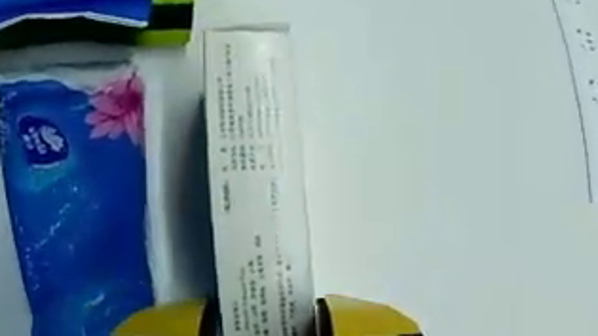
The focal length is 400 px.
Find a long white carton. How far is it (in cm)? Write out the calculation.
Pixel: (261, 217)
Edge pixels: (213, 223), (306, 216)
Apparent size = sqrt((306 - 213)^2 + (223 - 216)^2) = 93 px
Physical size ≈ 2.8 cm
Depth = focal length * physical size / apparent size = 400 * 2.8 / 93 = 12.0 cm
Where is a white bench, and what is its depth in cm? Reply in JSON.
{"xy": [454, 56], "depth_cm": 20.7}
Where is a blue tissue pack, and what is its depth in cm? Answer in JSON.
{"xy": [33, 226], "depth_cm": 10.2}
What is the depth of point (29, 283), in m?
0.096
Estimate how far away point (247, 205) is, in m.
0.115
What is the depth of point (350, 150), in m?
0.184
